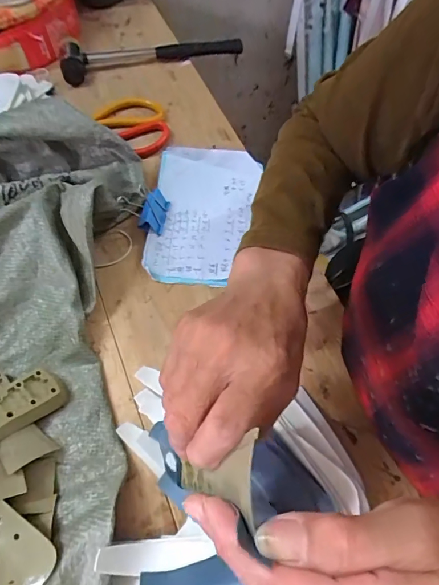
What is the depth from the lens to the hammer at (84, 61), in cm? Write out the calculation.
Edge pixels: (59, 54), (241, 53)
Real size across the line of sight ≈ 27.3 cm
Size in pixels = √((241 - 59)² + (54 - 53)²) = 182 px
Focal length ≈ 410 px
Depth = focal length × real size / size in pixels = 410 × 27.3 / 182 = 61.5 cm
